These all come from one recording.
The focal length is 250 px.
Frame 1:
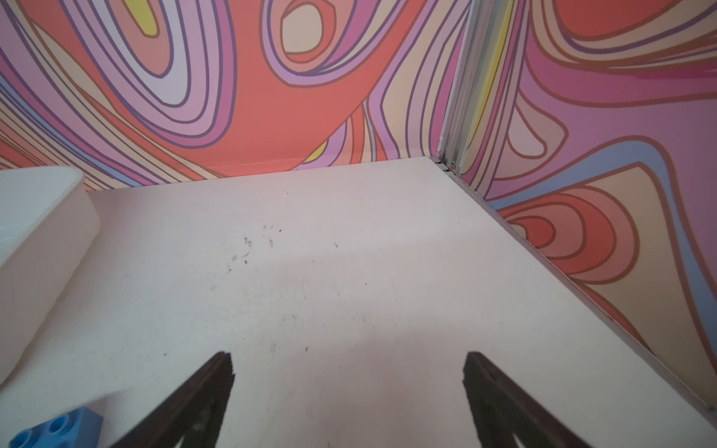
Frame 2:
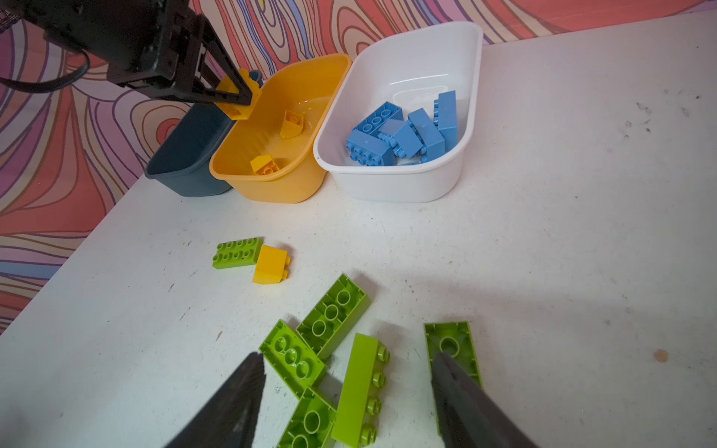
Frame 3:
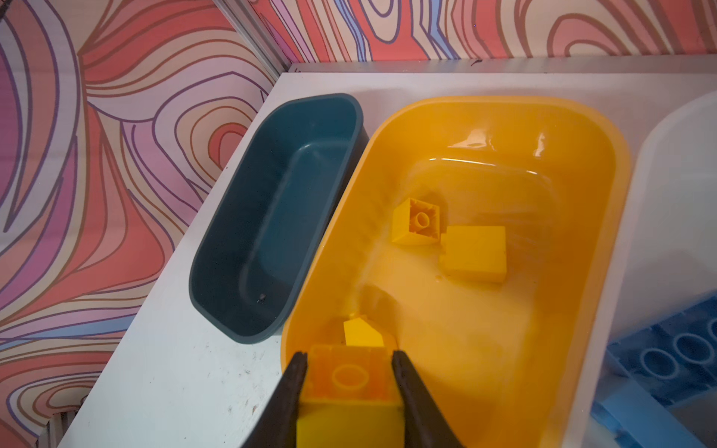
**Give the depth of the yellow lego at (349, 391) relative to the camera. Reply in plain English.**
The camera is 7.6 cm from the yellow lego at (349, 391).

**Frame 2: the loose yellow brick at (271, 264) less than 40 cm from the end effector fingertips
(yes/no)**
Yes.

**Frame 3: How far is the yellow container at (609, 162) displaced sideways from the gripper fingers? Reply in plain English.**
My estimate is 14.8 cm right.

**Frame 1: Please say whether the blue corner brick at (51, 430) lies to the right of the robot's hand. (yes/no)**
No.

